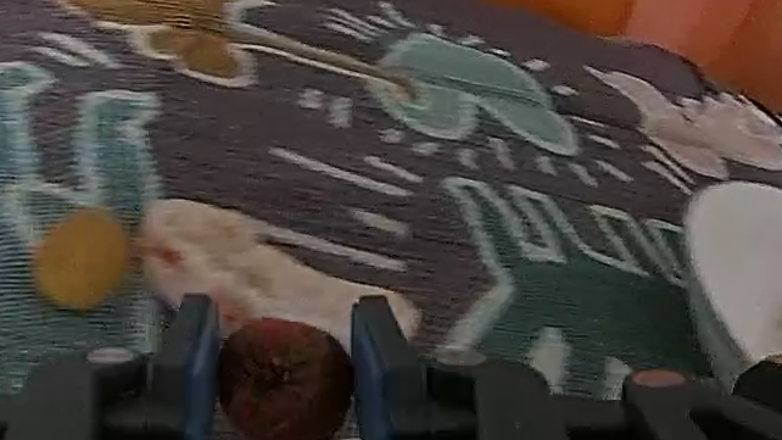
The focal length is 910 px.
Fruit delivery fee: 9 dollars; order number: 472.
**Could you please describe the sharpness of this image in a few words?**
Blurry and slightly grainy

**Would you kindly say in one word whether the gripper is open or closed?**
Open

**Give me the depth of the small yellow fruit at x=83, y=259. A rough figure will do. Answer in a sentence.**
Seen from the camera, the small yellow fruit at x=83, y=259 lies at a depth of 24cm.

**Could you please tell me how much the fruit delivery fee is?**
The fruit delivery fee is 9 dollars.

**To grasp the small yellow fruit at x=83, y=259, what opening width is needed? A rough figure will do. Answer in a sentence.**
The true width of the small yellow fruit at x=83, y=259 is 3cm.

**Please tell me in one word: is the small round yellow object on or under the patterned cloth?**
On

